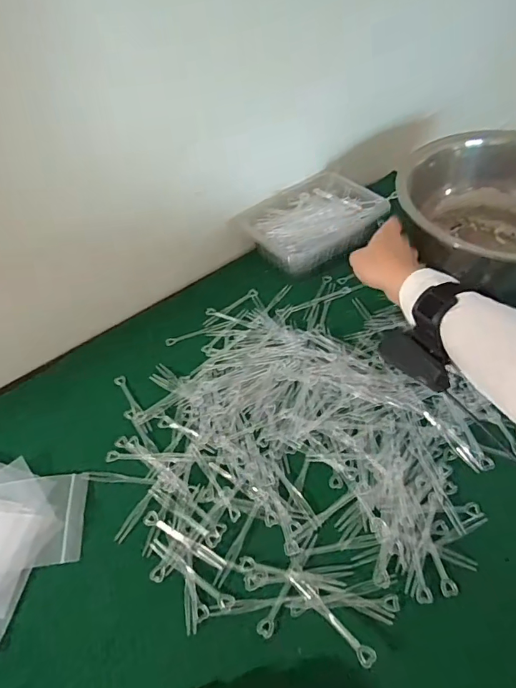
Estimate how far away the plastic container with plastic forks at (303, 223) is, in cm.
65.6
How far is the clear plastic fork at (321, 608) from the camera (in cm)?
36.8
